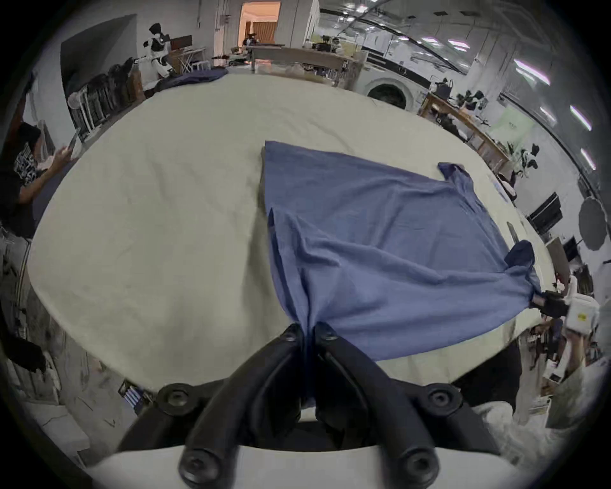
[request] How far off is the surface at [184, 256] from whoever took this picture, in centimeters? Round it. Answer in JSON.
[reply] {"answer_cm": 18}
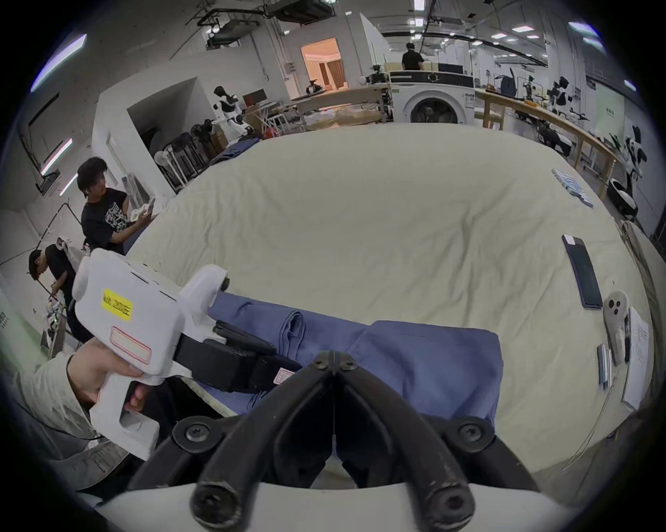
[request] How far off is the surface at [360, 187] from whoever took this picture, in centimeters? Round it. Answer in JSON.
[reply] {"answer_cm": 44}
